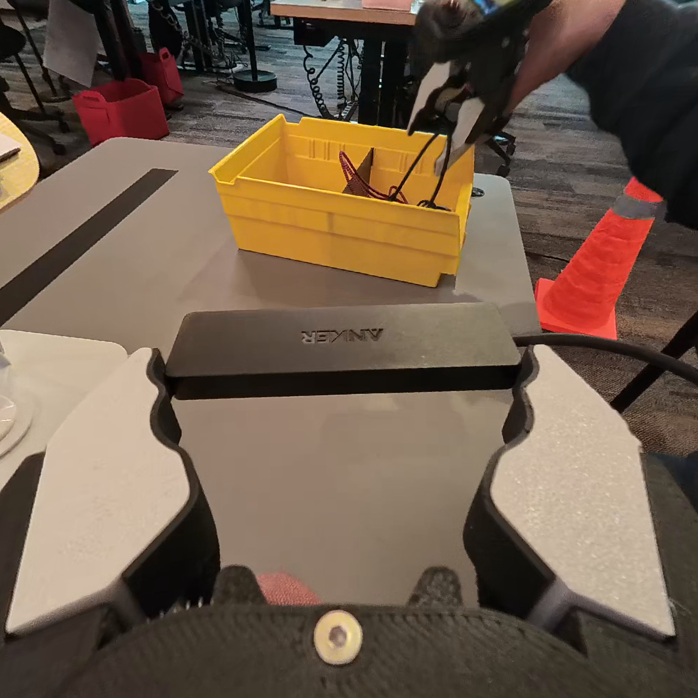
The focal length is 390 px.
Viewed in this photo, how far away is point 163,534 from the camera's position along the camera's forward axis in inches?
2.45

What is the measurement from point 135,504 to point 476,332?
101 millimetres

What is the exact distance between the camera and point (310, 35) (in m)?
1.64

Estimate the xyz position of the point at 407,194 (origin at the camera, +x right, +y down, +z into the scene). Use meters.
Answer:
(0.084, -0.227, 0.600)

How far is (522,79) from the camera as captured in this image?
38.8cm

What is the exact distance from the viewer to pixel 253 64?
336.1cm

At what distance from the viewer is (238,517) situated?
27.9 centimetres

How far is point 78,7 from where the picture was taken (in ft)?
8.77

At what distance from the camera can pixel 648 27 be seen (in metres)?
0.35

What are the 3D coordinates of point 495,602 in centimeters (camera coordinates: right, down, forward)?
(9.2, 16.4, 24.1)

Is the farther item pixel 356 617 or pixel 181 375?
pixel 181 375

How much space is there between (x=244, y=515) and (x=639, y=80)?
19.57 inches

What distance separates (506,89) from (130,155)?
0.65 meters

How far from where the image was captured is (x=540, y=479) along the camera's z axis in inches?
2.91

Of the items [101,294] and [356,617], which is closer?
[356,617]

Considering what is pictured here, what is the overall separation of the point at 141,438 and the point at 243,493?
0.23 m

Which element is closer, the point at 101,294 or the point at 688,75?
the point at 688,75
